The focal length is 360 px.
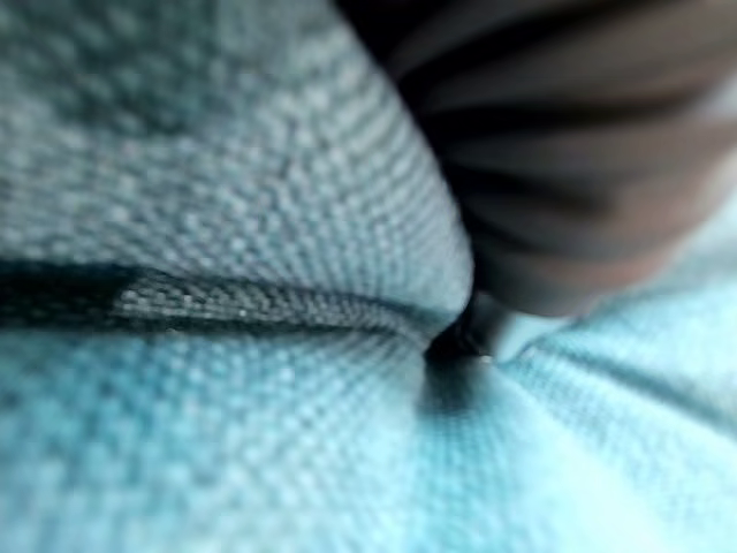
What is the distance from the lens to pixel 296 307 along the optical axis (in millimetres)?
53

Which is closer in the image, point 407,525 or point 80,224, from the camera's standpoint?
point 80,224

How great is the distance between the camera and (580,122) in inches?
1.62

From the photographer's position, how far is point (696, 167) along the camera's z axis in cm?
4.2

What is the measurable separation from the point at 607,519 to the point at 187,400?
0.233 ft

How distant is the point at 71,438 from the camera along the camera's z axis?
32 millimetres

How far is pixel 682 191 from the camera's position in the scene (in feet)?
0.147

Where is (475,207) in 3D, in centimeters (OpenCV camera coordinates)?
(1.7, -1.5, 6.0)

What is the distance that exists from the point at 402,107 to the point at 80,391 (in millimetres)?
45

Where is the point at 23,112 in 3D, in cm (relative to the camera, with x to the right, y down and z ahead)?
(-2.9, -1.5, 2.9)

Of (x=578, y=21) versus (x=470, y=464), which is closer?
(x=578, y=21)

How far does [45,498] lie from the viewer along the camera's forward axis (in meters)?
0.035

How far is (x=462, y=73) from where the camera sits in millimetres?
43

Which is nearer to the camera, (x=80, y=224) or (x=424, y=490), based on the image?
(x=80, y=224)

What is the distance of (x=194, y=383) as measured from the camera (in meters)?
0.039

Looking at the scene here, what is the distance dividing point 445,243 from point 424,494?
0.044 metres
